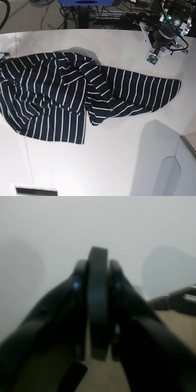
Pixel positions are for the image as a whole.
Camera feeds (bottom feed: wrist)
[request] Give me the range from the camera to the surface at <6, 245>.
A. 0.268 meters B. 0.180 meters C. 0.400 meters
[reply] B
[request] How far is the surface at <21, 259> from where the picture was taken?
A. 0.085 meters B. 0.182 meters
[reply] B
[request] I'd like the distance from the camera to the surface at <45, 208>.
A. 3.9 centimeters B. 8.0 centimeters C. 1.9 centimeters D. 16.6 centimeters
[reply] D
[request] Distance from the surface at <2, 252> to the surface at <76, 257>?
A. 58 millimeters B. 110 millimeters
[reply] A
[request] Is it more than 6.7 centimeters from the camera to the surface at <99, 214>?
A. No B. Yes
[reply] B
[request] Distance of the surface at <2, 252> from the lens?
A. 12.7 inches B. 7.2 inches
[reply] B
